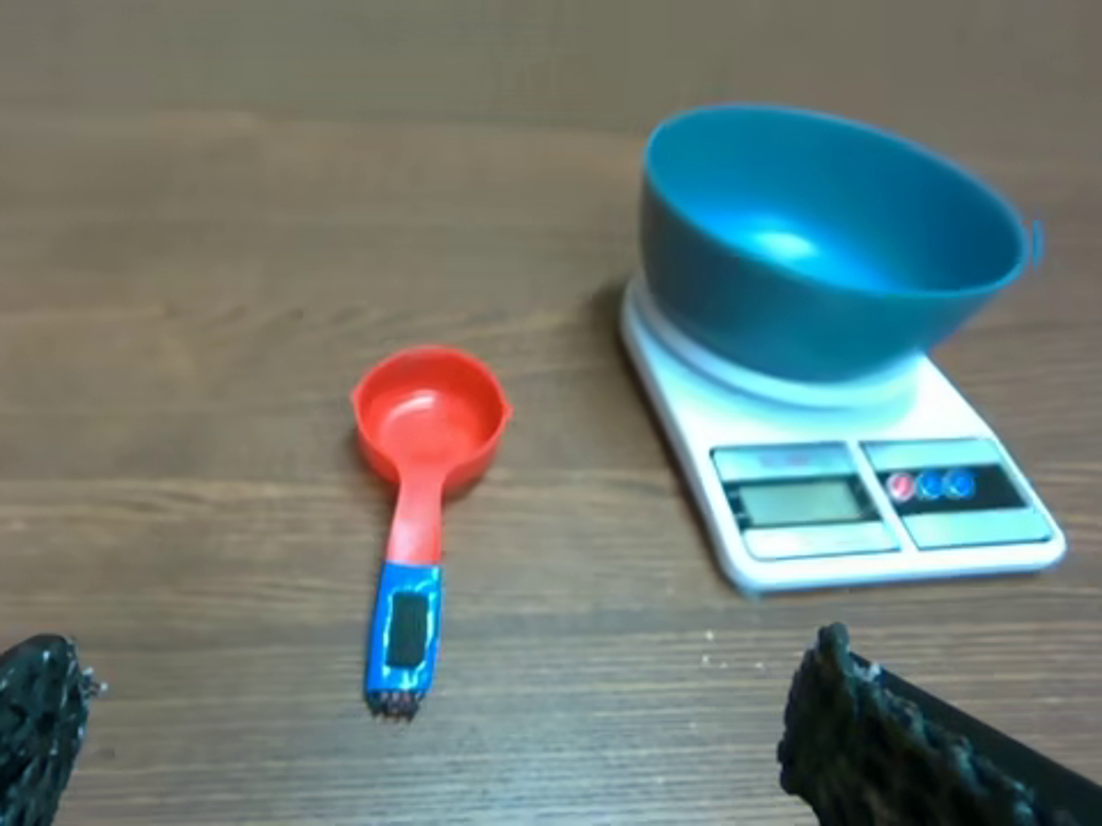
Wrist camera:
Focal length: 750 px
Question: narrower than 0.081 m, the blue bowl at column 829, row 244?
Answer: No.

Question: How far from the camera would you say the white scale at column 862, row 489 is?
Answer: Around 0.319 m.

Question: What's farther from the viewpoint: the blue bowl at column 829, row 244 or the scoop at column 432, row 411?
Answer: The blue bowl.

